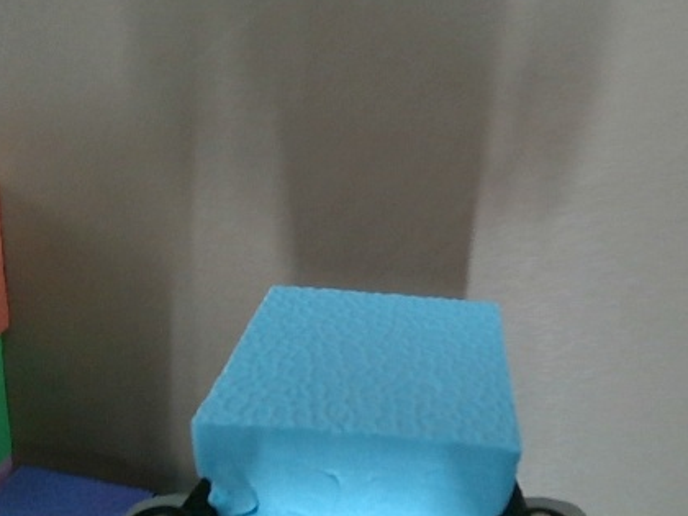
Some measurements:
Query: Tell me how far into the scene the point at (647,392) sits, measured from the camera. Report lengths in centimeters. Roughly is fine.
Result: ~22 cm
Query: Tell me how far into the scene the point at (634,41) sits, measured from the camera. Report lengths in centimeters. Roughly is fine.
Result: ~18 cm
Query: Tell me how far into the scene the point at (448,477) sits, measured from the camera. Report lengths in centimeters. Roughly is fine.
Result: ~11 cm
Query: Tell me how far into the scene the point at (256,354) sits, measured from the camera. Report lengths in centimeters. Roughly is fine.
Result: ~14 cm
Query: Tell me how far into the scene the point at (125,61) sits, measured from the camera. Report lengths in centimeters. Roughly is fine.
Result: ~21 cm
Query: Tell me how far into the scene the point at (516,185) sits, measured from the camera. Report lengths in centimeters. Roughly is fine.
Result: ~20 cm
